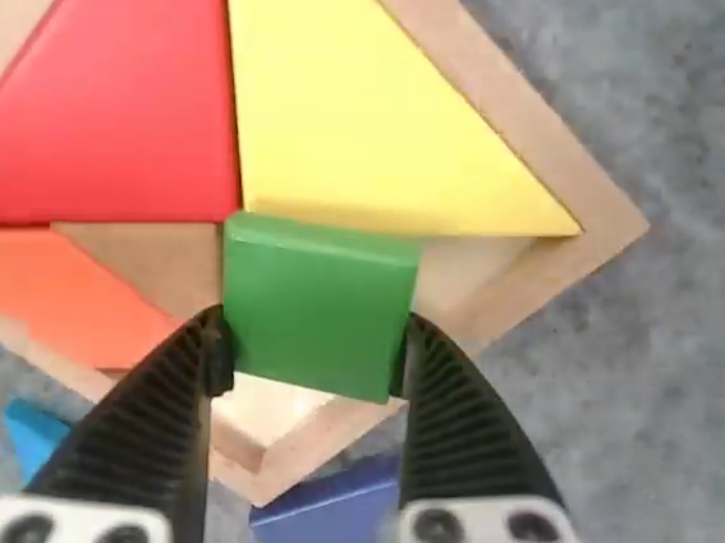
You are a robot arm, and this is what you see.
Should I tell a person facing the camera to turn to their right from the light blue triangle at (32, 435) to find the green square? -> no
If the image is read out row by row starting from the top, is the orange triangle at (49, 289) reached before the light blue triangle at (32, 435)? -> yes
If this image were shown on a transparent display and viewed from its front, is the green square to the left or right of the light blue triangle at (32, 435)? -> right
